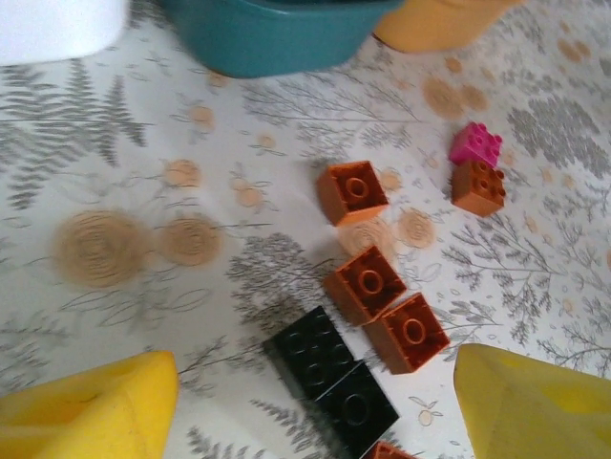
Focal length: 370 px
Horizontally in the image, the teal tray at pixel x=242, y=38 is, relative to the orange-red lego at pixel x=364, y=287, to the left.
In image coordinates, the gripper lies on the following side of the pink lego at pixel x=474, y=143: left.
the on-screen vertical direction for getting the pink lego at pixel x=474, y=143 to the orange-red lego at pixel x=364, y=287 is down
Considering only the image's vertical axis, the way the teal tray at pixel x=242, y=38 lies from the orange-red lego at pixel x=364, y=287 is up.
